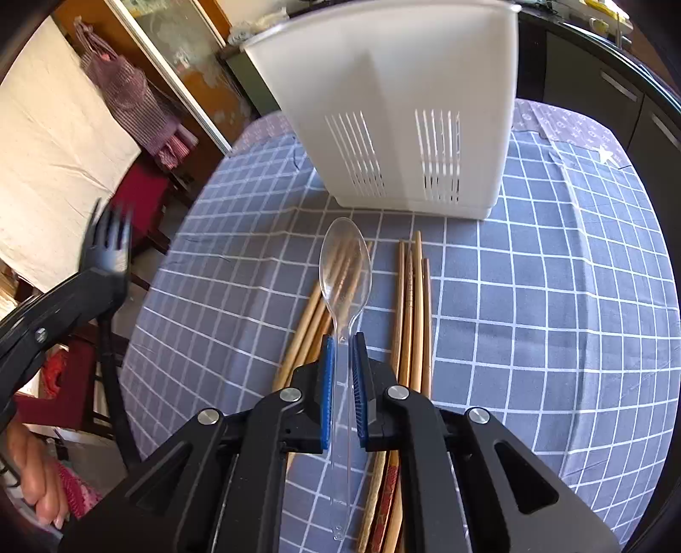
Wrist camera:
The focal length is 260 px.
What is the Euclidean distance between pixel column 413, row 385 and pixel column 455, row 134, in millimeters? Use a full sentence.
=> Measured point to point, pixel column 413, row 385 and pixel column 455, row 134 are 147 mm apart.
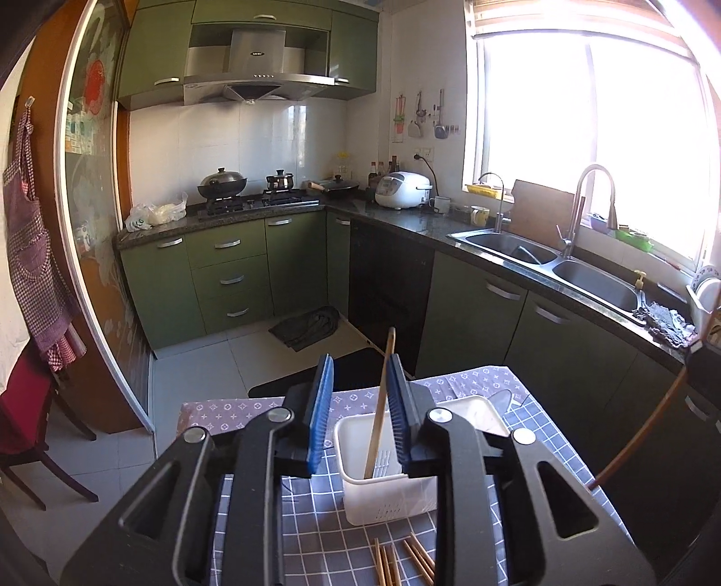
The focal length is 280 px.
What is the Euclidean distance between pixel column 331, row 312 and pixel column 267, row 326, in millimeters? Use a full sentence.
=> Measured point to point, pixel column 331, row 312 and pixel column 267, row 326 are 464 mm apart.
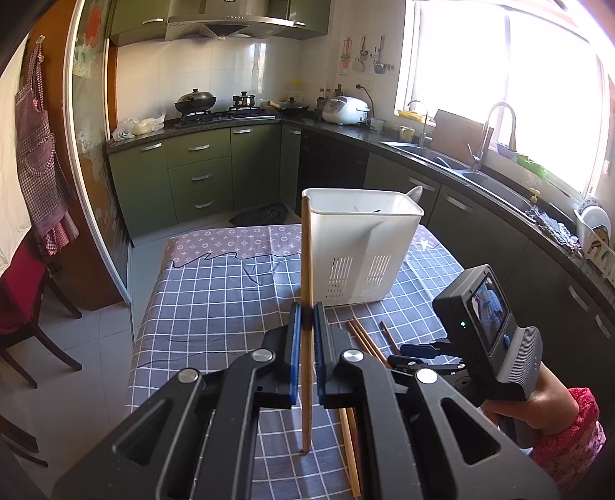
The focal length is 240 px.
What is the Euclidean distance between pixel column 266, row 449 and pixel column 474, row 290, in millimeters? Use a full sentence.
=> Measured point to point, pixel column 266, row 449 and pixel column 474, row 290 are 245 mm apart.
